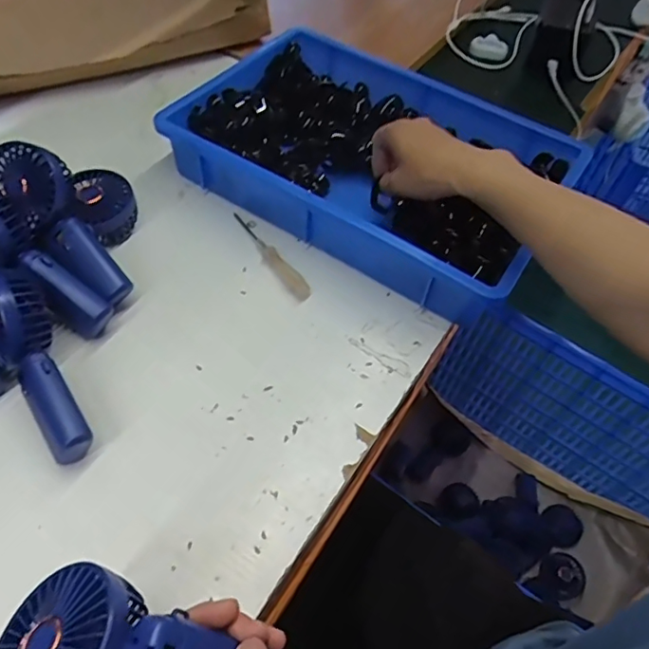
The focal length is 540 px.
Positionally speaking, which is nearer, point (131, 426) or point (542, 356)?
point (131, 426)

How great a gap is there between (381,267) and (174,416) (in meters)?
0.26

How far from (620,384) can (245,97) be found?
0.87m

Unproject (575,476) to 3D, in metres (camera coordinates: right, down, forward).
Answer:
(0.606, 0.368, 1.308)

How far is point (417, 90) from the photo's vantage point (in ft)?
2.28

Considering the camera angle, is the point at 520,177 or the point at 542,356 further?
the point at 542,356

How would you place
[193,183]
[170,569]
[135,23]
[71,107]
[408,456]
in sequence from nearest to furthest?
[170,569], [193,183], [71,107], [135,23], [408,456]

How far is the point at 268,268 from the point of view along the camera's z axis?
59.0cm

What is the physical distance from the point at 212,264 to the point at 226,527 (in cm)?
28.5

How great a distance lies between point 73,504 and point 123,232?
29.5cm

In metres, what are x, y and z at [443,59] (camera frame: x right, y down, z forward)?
(0.205, -0.457, 0.933)

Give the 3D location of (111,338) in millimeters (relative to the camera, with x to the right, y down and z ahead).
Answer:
(-210, 14, 534)

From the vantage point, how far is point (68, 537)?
1.403 feet

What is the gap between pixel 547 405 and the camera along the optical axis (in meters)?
1.22

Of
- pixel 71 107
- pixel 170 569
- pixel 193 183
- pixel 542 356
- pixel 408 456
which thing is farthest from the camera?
pixel 408 456

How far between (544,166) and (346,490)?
0.48 meters

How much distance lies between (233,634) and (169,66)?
0.74 m

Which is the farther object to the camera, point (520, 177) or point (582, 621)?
point (582, 621)

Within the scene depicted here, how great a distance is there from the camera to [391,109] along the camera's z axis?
28.27 inches

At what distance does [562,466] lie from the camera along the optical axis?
4.310 ft

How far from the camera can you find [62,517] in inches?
17.18

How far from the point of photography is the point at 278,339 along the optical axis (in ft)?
1.79

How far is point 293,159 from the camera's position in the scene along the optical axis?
2.176ft
